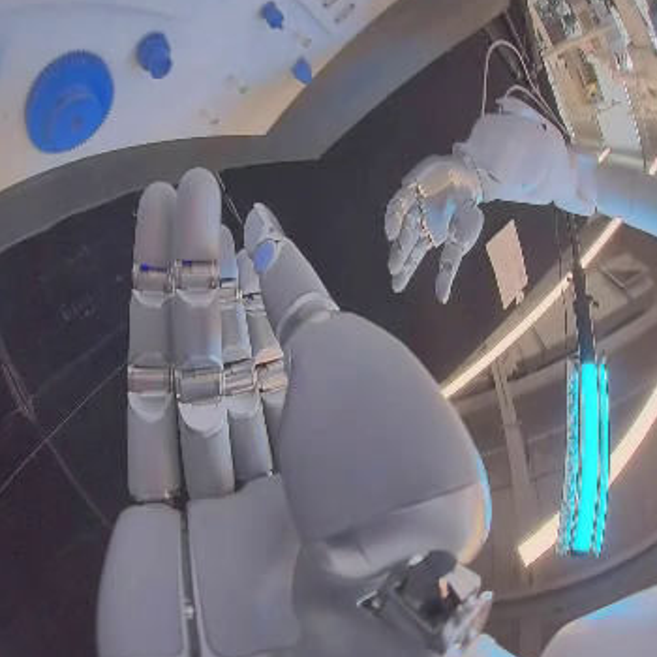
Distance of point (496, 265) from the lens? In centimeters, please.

108 cm.

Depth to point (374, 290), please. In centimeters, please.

109 cm.

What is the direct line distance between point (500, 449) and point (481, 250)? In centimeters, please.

221 cm.

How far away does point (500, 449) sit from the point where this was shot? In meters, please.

2.34 m.

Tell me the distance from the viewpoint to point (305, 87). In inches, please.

12 in.

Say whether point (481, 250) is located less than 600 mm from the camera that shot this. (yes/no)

No.

